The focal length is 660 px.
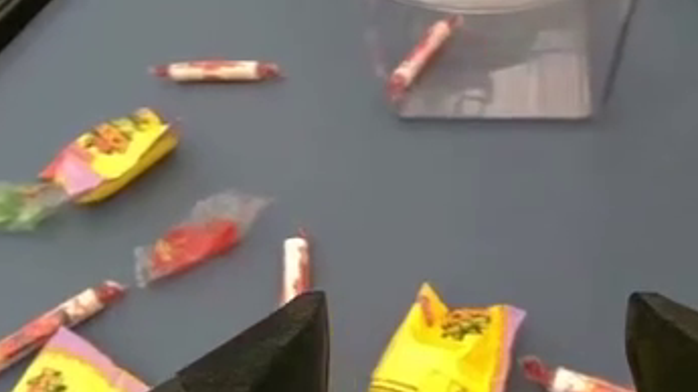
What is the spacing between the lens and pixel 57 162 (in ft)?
1.356

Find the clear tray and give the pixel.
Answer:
[498, 15]

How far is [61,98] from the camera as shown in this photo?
48.8 cm

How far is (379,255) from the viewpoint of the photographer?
1.098 ft

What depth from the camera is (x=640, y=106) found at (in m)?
0.379

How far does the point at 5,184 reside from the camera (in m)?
0.406

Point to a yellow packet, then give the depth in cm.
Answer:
(435, 380), 25.2 cm

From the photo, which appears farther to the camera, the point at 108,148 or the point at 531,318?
the point at 108,148

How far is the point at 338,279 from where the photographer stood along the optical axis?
1.075ft

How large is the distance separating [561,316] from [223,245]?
0.176 meters

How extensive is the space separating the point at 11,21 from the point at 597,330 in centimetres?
51.7

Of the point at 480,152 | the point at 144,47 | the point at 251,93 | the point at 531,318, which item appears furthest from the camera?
the point at 144,47

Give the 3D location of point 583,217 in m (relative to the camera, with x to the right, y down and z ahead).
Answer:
(0.122, 0.011, 0.328)

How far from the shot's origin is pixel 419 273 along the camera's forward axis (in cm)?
32.2

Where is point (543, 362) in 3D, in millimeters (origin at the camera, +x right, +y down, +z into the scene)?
(84, 72, 274)

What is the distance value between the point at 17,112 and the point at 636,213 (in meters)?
0.416

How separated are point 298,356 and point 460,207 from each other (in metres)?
0.270

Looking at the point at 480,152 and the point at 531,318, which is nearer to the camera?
the point at 531,318

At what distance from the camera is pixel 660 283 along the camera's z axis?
29.2 cm
